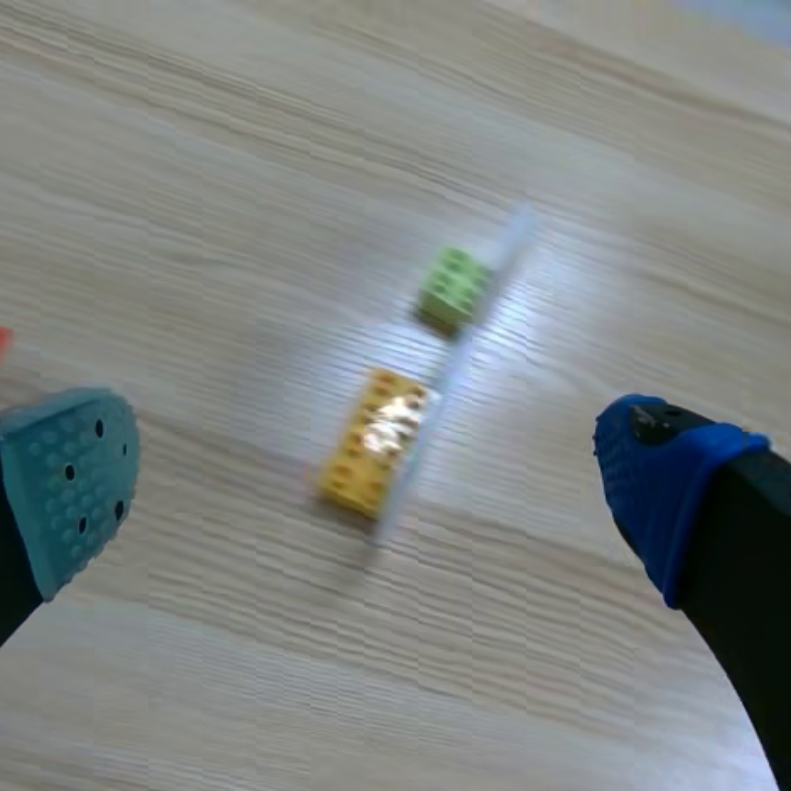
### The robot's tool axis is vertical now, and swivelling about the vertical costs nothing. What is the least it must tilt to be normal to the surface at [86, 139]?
Approx. 0 degrees.

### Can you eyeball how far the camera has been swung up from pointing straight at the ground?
Approx. 21 degrees.

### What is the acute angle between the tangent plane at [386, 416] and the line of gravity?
Approx. 86 degrees.

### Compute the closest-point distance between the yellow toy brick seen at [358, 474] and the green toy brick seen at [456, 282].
Approx. 40 mm.

